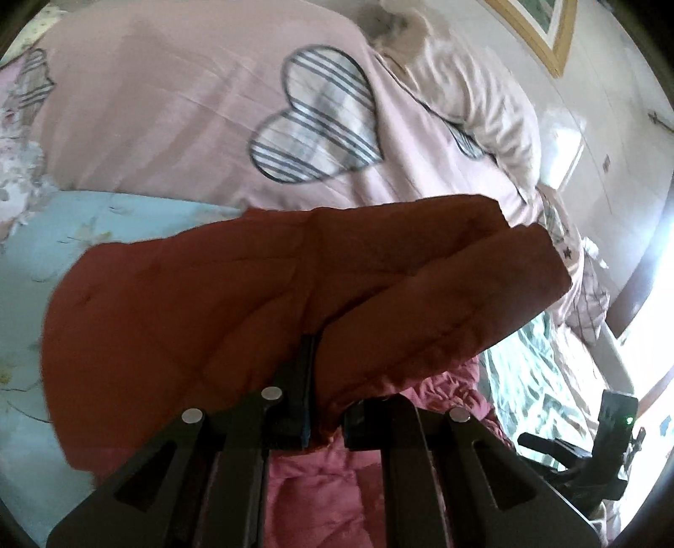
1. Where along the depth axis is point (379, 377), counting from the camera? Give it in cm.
7.8 cm
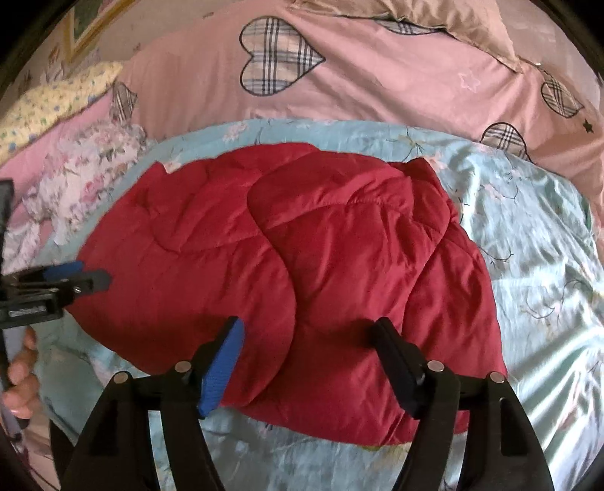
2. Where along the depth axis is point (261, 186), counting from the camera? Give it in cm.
21.3 cm
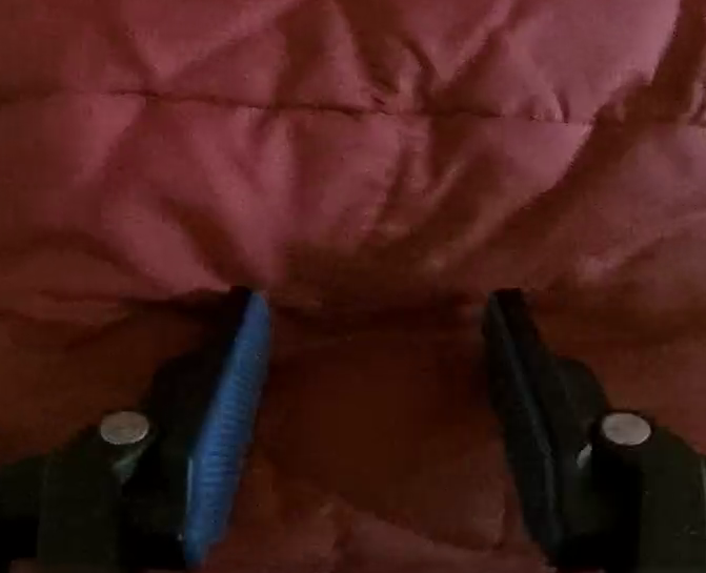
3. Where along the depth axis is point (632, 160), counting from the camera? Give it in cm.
14.1 cm
